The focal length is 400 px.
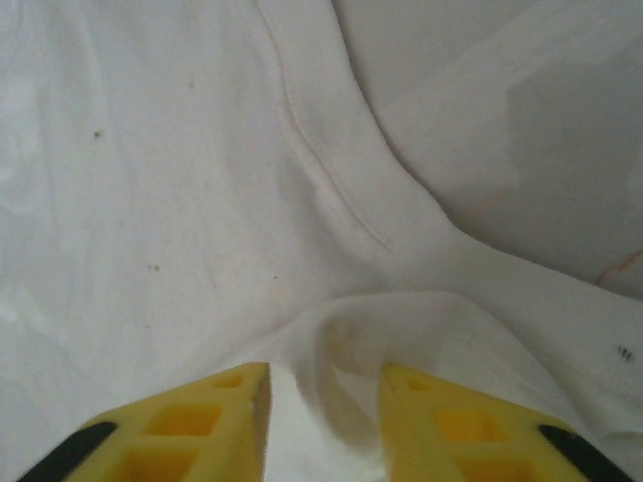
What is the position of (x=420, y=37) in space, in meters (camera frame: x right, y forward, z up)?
(0.027, 0.104, 0.054)

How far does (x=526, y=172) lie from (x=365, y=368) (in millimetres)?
76

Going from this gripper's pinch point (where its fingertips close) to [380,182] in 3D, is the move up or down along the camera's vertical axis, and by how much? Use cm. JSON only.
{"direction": "up", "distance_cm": 5.2}

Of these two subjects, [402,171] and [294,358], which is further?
[294,358]

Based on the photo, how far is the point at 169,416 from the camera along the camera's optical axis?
0.233 ft

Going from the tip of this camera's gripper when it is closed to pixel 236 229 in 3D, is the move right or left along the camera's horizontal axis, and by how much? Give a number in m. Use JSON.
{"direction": "left", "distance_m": 0.034}

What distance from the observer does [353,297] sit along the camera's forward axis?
0.133 m

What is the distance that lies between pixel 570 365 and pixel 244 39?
0.139 metres

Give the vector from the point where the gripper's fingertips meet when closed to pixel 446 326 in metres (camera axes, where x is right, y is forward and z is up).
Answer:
(0.036, 0.022, 0.008)

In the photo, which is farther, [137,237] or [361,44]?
[137,237]

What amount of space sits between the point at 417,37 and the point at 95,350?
0.786ft

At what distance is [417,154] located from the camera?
113mm

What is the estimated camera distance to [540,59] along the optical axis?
93 millimetres

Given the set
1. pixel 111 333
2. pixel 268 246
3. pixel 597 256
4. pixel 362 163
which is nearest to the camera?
pixel 597 256

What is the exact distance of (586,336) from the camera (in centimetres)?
10.4

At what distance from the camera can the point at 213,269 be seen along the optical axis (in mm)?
166

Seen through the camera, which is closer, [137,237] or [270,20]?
[270,20]

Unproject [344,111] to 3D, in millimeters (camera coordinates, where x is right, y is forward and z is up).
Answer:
(7, 120, 39)

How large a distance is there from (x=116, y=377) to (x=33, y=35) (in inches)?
7.26

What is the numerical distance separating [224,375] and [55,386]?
0.266 metres

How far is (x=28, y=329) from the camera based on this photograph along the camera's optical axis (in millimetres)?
275

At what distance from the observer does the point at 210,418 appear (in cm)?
7.2

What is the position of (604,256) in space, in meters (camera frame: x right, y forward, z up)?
(0.071, 0.097, -0.004)

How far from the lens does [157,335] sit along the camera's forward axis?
0.654ft

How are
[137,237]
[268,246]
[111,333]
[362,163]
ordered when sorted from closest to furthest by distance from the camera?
[362,163] < [268,246] < [137,237] < [111,333]

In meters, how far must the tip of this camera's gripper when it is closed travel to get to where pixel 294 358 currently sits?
0.048

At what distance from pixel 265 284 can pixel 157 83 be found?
90 mm
